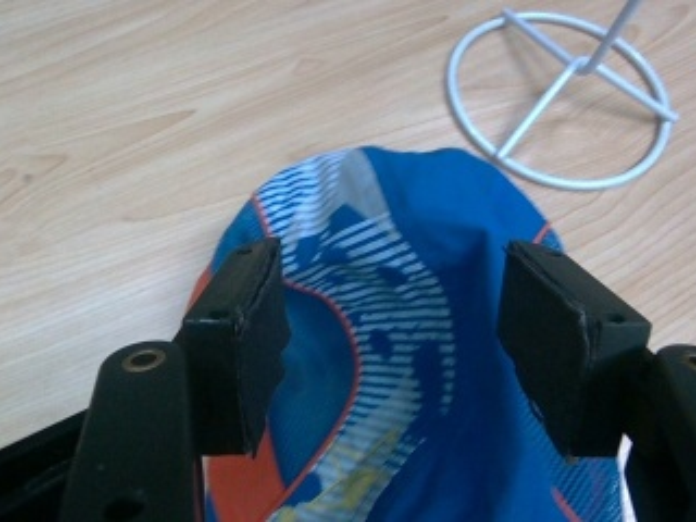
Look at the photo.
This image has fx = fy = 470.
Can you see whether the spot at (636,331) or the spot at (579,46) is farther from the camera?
the spot at (579,46)
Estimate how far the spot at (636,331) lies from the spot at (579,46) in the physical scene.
30.6 cm
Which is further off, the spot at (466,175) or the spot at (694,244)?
the spot at (694,244)
